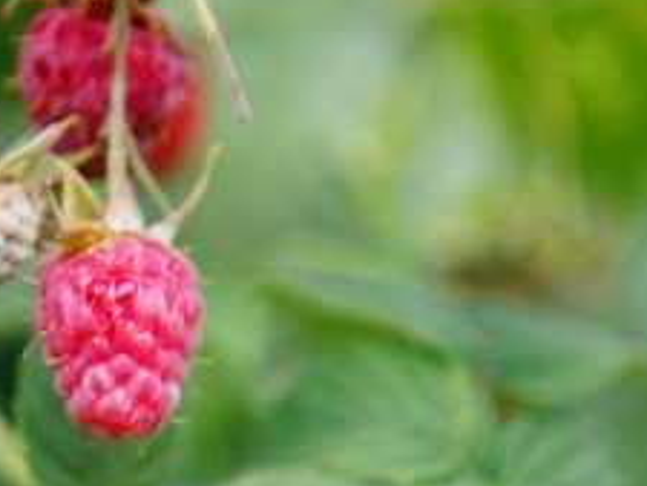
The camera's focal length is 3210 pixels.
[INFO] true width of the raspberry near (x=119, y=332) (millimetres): 17
